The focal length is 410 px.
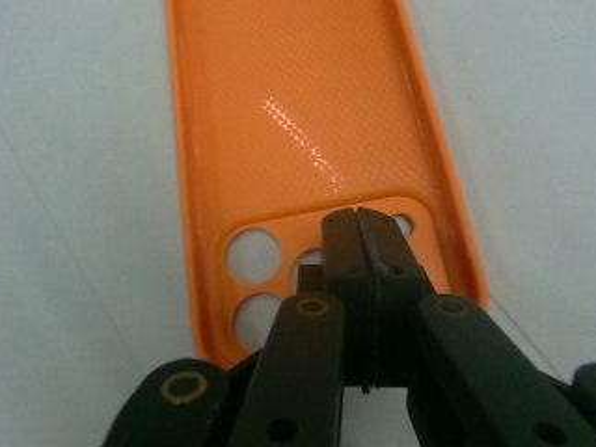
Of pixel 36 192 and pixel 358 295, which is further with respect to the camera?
pixel 36 192

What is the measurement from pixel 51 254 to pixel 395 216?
0.106 metres

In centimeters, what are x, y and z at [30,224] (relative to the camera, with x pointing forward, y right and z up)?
(13.2, -8.4, 0.0)

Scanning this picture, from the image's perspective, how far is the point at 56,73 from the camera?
0.471ft

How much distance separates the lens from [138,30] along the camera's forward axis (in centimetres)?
14.4

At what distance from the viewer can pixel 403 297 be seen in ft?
0.242

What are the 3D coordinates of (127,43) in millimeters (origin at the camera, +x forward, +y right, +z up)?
(143, -59, 63)

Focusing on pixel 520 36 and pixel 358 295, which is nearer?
pixel 358 295

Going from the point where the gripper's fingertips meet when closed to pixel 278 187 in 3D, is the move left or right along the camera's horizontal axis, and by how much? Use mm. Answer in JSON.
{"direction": "left", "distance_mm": 20}

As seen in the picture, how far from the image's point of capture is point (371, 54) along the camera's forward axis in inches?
5.10

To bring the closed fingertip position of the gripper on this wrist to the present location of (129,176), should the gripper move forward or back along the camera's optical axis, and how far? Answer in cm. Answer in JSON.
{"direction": "forward", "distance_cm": 2.0}

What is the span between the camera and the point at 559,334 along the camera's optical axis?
0.106 metres

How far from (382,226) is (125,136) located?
3.63 inches

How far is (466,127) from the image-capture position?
122 mm

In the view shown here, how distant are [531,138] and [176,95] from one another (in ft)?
0.366

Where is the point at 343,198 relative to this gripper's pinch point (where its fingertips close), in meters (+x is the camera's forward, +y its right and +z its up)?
(0.008, -0.001, 0.014)

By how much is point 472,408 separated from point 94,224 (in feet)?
0.389

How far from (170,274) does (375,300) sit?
0.071 m

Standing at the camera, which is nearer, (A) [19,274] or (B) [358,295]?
(B) [358,295]

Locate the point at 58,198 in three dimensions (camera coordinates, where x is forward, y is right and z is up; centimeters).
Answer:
(13.3, -7.6, 0.8)

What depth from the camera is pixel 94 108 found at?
13.9 centimetres

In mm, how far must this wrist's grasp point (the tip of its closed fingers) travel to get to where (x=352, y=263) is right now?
34

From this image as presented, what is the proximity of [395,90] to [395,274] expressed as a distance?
73 mm

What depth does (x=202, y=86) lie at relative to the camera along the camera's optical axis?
0.134 meters

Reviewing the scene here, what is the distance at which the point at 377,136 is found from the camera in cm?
12.3
